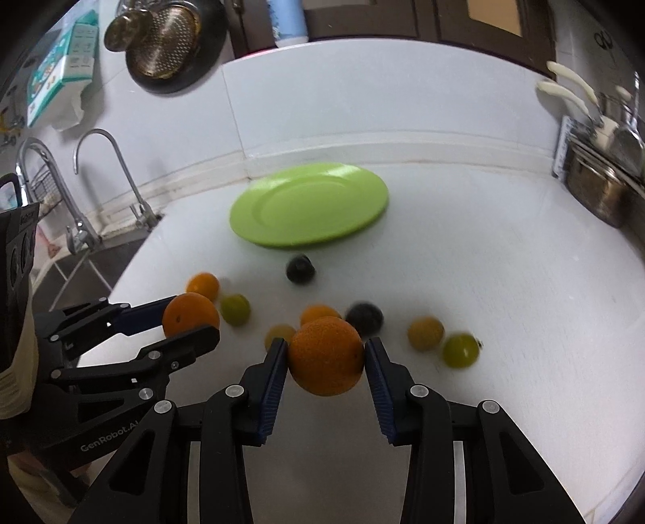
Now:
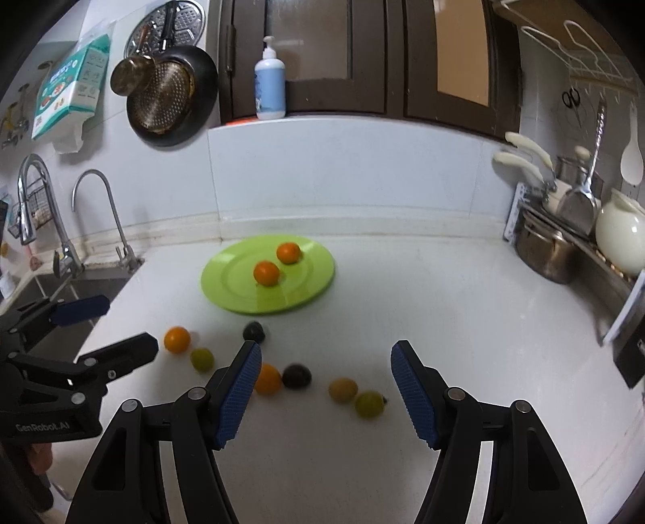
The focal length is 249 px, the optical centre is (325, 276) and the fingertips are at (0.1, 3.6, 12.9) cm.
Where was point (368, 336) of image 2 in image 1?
[437, 269]
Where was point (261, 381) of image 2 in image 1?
[320, 327]
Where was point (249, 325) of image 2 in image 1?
[294, 260]
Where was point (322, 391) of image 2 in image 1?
[397, 336]
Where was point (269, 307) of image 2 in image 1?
[315, 238]
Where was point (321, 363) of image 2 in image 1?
[391, 300]
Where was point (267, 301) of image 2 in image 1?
[311, 232]
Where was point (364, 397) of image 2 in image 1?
[453, 342]
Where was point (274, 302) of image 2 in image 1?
[321, 234]
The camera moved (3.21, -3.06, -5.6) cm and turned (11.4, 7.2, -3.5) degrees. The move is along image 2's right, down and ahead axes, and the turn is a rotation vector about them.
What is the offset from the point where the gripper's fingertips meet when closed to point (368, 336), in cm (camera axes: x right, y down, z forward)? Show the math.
Match in image 1: (437, 269)
Lens distortion: too large to triangulate
Estimated depth ≈ 30.0 cm
Right of the camera ≈ 5.3 cm
Down from the camera ≈ 7.4 cm
From the fingertips = (right, down, depth) - fingertips = (5.3, 7.4, 30.0) - (0.1, 3.6, 12.9) = (5.2, 3.8, 17.1) cm
Between the fingers? no
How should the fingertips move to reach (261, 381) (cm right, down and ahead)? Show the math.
Match in image 1: (320, 327)
Lens distortion: too large to triangulate
Estimated depth ≈ 22.2 cm
Right of the camera ≈ -6.3 cm
Down from the camera ≈ 10.2 cm
From the fingertips = (right, down, depth) - fingertips = (-6.3, 10.2, 22.2) - (0.1, 3.6, 12.9) = (-6.4, 6.6, 9.3) cm
Between the fingers? no
